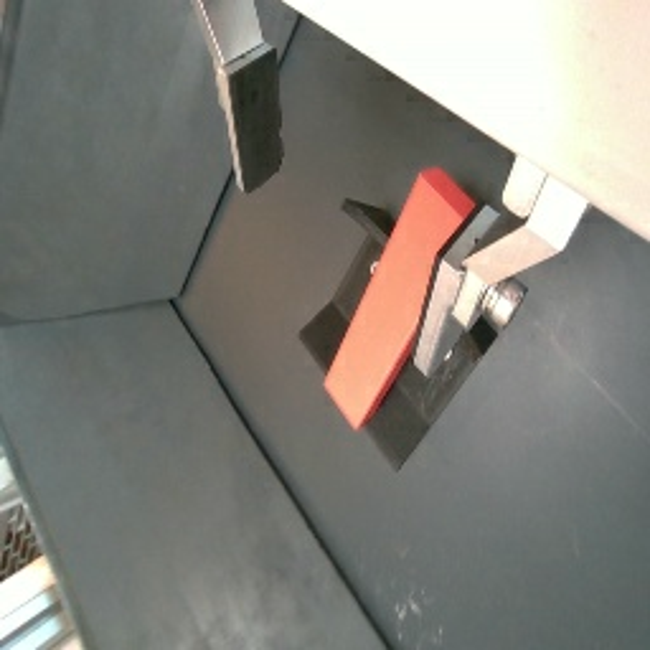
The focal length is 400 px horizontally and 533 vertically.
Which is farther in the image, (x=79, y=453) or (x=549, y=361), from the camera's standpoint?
(x=79, y=453)

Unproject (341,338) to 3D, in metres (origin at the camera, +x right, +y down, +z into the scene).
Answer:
(0.021, 0.009, 0.350)

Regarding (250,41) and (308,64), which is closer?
(250,41)

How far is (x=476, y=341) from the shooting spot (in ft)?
0.809

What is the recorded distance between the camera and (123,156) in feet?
1.304

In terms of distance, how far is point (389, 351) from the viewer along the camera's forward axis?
268 mm

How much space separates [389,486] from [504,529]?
9.5 cm

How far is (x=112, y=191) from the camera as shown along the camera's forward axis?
412 mm

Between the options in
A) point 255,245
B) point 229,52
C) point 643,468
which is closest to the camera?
point 229,52

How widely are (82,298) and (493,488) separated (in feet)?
1.500

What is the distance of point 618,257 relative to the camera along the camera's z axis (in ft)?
0.851

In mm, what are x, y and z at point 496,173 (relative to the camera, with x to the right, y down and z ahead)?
(133, -84, 293)

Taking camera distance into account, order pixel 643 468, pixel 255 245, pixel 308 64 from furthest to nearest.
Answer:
1. pixel 255 245
2. pixel 308 64
3. pixel 643 468

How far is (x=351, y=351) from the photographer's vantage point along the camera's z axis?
0.292 m

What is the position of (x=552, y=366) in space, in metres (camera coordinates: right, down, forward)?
(0.169, 0.023, 0.284)

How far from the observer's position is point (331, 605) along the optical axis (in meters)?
0.372

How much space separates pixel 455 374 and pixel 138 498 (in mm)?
321

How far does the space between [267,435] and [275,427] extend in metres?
0.013

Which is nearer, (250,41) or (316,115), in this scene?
(250,41)

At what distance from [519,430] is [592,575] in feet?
0.290

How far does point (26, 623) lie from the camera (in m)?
0.390

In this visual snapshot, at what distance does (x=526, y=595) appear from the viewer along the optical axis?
0.305m

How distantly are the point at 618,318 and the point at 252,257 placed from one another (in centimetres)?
31.3
